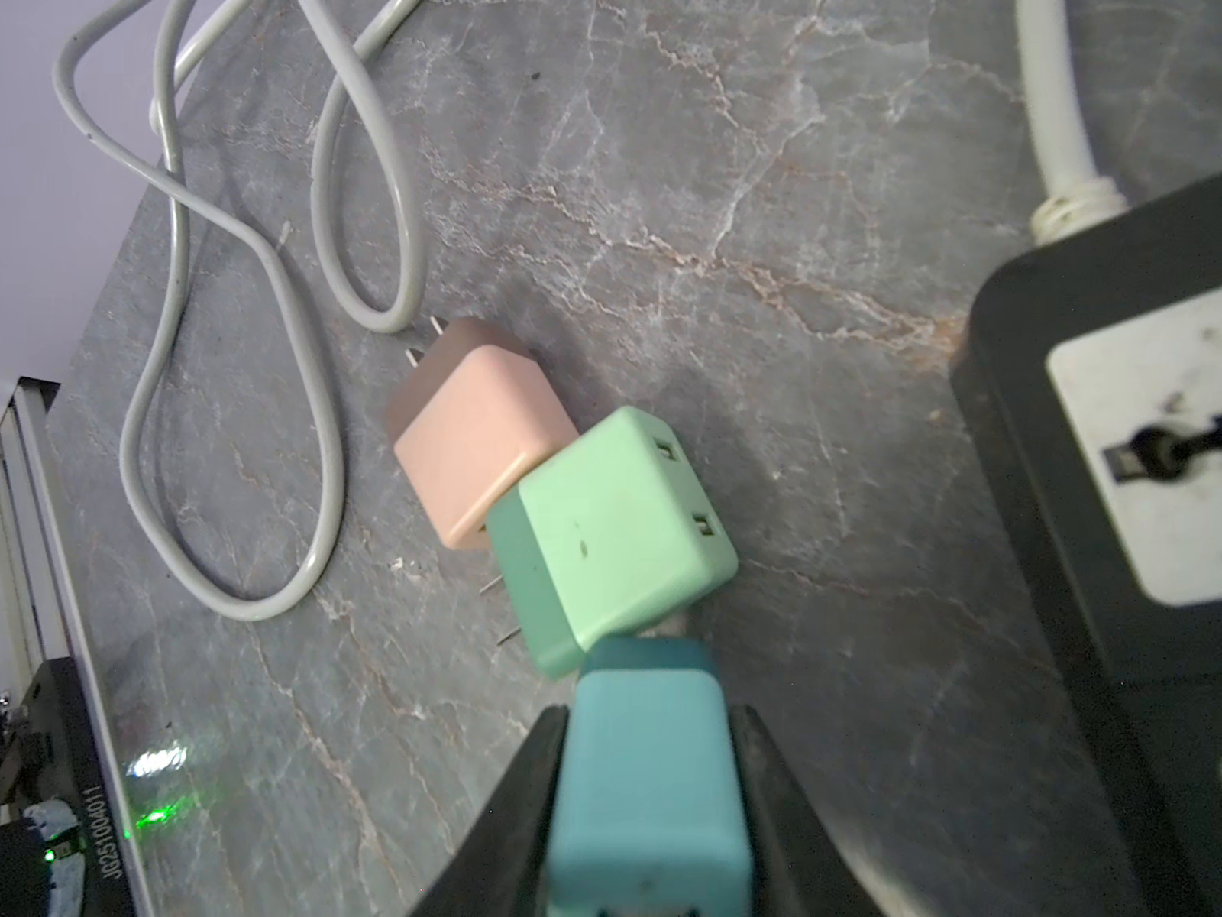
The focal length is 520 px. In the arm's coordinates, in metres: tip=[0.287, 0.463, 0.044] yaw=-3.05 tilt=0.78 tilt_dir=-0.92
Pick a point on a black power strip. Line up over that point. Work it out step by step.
Black power strip: pixel (1174, 475)
Spot straight below the gripper: (700, 692)
Error right in the image ≈ 0.079 m
Error up in the image ≈ 0.041 m
Image right, in the arm's axes = (cos(yaw), sin(yaw)) = (cos(-3.05), sin(-3.05)) = (-0.996, -0.091)
Image up, in the arm's axes = (-sin(yaw), cos(yaw)) = (0.091, -0.996)
Move = error right · image right + error up · image up = 0.079 · (-0.996, -0.091) + 0.041 · (0.091, -0.996) = (-0.075, -0.048) m
New position = tip + move = (0.287, 0.463) + (-0.075, -0.048) = (0.212, 0.415) m
Length of the move = √((-0.075)² + (-0.048)²) = 0.089 m
Lined up before moving (within 0.02 m)? 0.089 ≥ 0.02, so no
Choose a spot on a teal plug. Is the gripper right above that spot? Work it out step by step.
Teal plug: pixel (647, 800)
Spot straight below the gripper: (700, 692)
Error right in the image ≈ 0.014 m, ignoring height (the point only appears left of the landing spot because of the viewpoint)
Error up in the image ≈ 0.002 m
Image right, in the arm's axes = (cos(yaw), sin(yaw)) = (cos(-3.05), sin(-3.05)) = (-0.996, -0.091)
Image up, in the arm's axes = (-sin(yaw), cos(yaw)) = (0.091, -0.996)
Move = error right · image right + error up · image up = 0.014 · (-0.996, -0.091) + 0.002 · (0.091, -0.996) = (-0.014, -0.003) m
New position = tip + move = (0.287, 0.463) + (-0.014, -0.003) = (0.273, 0.460) m
Length of the move = √((-0.014)² + (-0.003)²) = 0.014 m
Lined up (within 0.02 m)? 0.014 < 0.02, so yes
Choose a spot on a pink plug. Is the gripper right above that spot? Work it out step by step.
Pink plug: pixel (475, 437)
Spot straight below the gripper: (700, 692)
Error right in the image ≈ -0.047 m
Error up in the image ≈ 0.058 m
Image right, in the arm's axes = (cos(yaw), sin(yaw)) = (cos(-3.05), sin(-3.05)) = (-0.996, -0.091)
Image up, in the arm's axes = (-sin(yaw), cos(yaw)) = (0.091, -0.996)
Move = error right · image right + error up · image up = -0.047 · (-0.996, -0.091) + 0.058 · (0.091, -0.996) = (0.052, -0.053) m
New position = tip + move = (0.287, 0.463) + (0.052, -0.053) = (0.339, 0.410) m
Length of the move = √(0.052² + (-0.053)²) = 0.074 m
Lined up (within 0.02 m)? 0.074 ≥ 0.02, so no
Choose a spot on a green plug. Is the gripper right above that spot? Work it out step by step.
Green plug: pixel (620, 533)
Spot straight below the gripper: (700, 692)
Error right in the image ≈ -0.006 m
Error up in the image ≈ 0.035 m
Image right, in the arm's axes = (cos(yaw), sin(yaw)) = (cos(-3.05), sin(-3.05)) = (-0.996, -0.091)
Image up, in the arm's axes = (-sin(yaw), cos(yaw)) = (0.091, -0.996)
Move = error right · image right + error up · image up = -0.006 · (-0.996, -0.091) + 0.035 · (0.091, -0.996) = (0.009, -0.034) m
New position = tip + move = (0.287, 0.463) + (0.009, -0.034) = (0.296, 0.429) m
Length of the move = √(0.009² + (-0.034)²) = 0.035 m
Lined up (within 0.02 m)? 0.035 ≥ 0.02, so no
